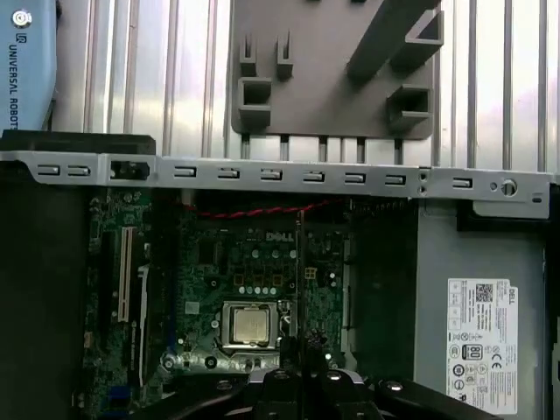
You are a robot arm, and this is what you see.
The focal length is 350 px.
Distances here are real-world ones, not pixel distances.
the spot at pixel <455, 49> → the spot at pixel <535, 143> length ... 13.2 centimetres
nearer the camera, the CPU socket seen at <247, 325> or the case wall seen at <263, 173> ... The case wall
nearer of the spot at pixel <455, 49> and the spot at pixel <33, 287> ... The spot at pixel <33, 287>
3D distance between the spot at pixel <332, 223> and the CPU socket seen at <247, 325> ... 12.7 centimetres
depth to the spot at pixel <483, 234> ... 20.0 centimetres
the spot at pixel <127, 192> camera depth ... 33.0 centimetres
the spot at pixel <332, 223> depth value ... 34.1 centimetres
